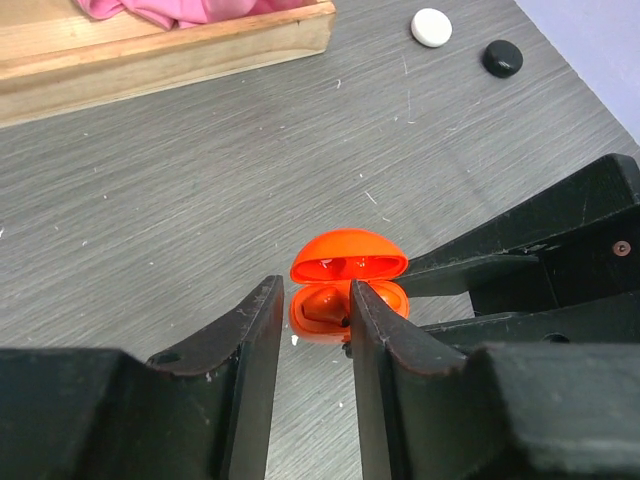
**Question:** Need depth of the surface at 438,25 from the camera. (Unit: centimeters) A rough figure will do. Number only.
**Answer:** 46

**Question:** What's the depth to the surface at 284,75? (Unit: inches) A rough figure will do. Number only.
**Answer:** 16

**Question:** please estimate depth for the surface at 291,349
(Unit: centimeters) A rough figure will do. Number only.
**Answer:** 31

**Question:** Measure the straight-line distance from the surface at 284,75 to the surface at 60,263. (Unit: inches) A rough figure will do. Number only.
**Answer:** 11

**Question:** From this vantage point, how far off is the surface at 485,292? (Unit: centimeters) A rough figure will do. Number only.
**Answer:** 20

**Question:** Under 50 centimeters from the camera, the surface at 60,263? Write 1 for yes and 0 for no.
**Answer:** 1

